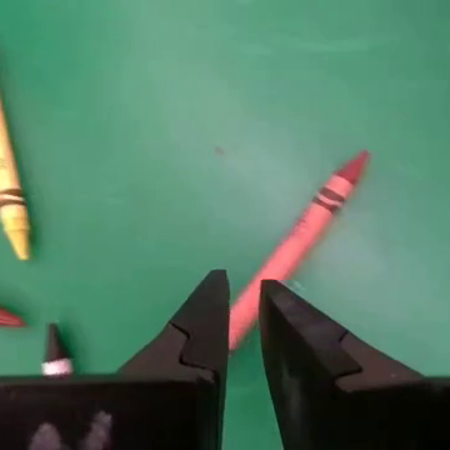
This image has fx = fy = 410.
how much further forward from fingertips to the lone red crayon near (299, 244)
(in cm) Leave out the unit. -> 3
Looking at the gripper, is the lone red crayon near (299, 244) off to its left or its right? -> right
